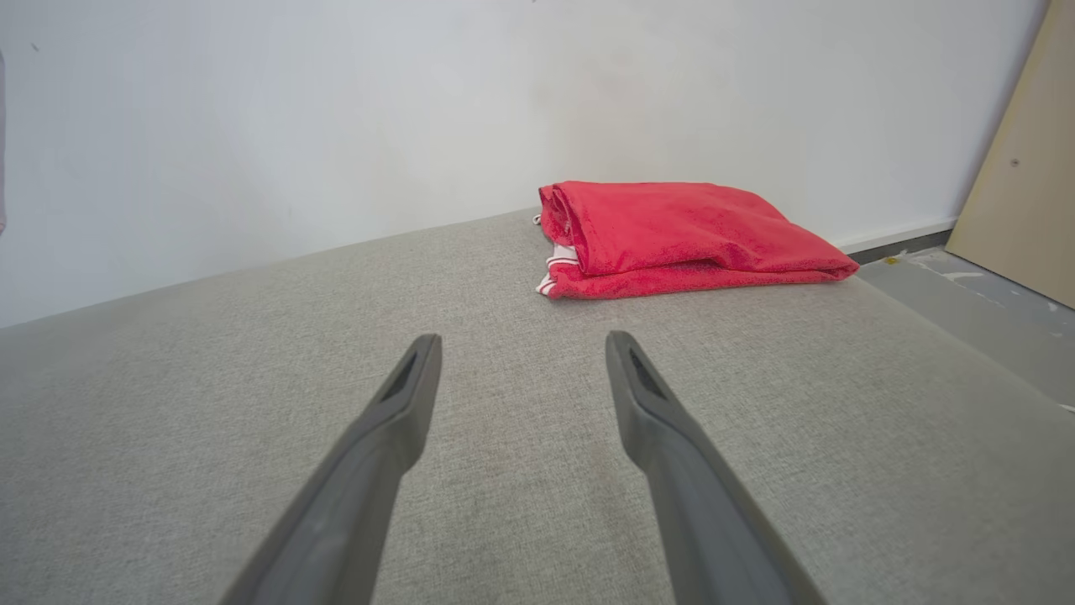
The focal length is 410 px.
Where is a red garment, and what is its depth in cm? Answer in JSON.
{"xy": [662, 238], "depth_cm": 28.2}
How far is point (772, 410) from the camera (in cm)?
20.0
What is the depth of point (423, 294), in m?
0.31
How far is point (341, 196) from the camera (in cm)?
57.1
